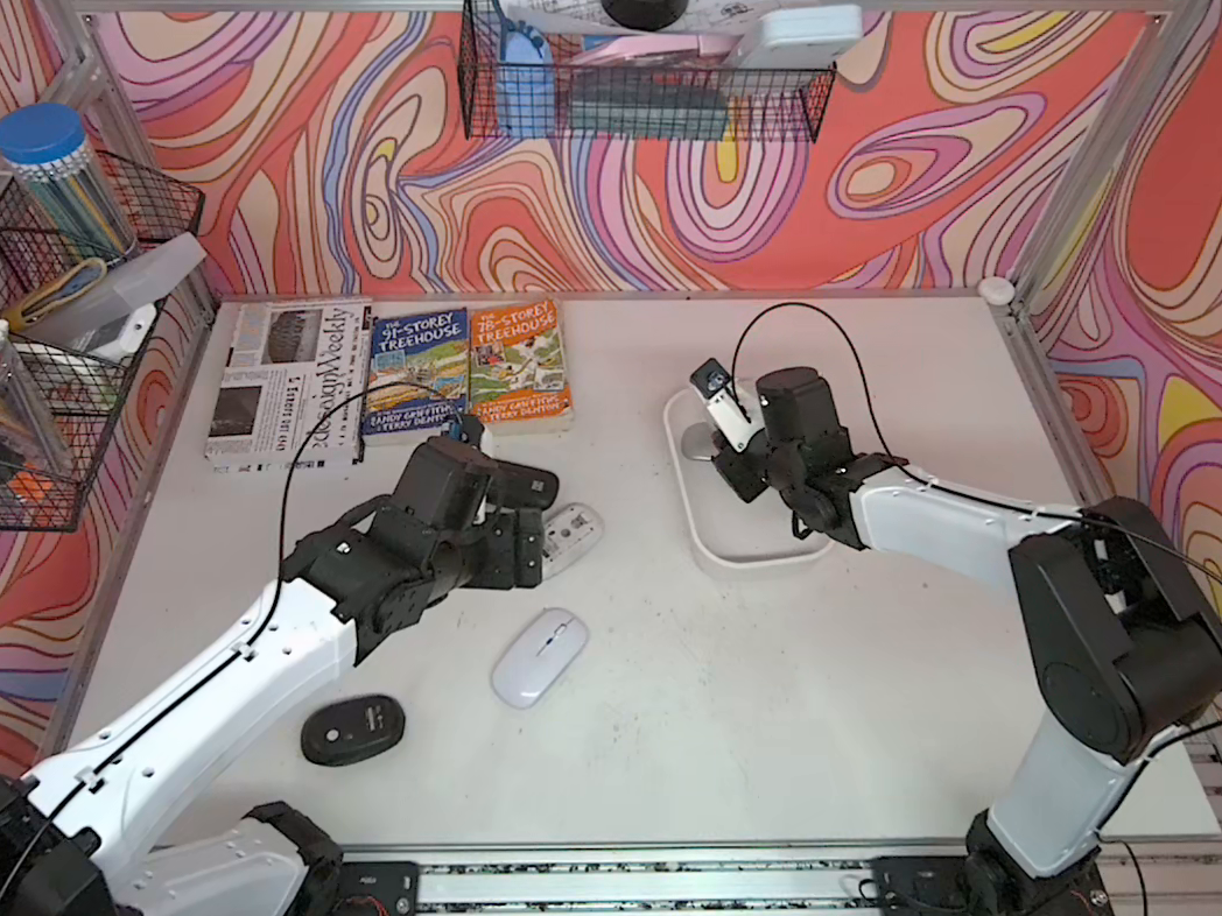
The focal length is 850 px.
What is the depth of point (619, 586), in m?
0.943
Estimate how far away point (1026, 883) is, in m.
0.635
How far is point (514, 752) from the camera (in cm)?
84.6
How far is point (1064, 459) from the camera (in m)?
1.071
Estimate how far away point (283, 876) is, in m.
0.614
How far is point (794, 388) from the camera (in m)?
0.745
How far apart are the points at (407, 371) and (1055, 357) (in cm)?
90.2
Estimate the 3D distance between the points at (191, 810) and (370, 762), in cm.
38.5
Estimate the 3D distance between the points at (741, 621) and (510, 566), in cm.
32.9
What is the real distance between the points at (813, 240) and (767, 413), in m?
0.510
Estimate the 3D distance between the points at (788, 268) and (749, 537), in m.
0.442
